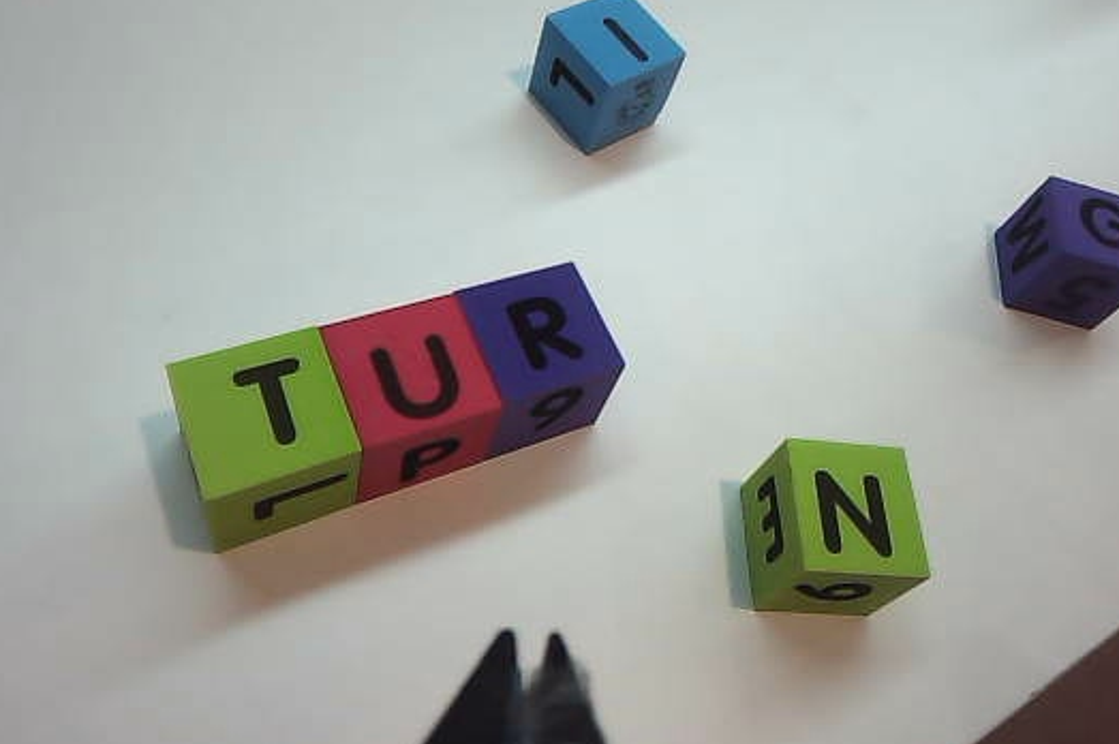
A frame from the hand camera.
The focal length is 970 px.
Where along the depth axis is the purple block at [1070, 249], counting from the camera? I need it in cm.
47.0 cm

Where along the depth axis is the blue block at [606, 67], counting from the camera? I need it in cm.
45.7 cm

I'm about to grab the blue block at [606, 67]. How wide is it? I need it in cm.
6.9 cm

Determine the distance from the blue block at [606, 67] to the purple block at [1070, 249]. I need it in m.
0.240 m

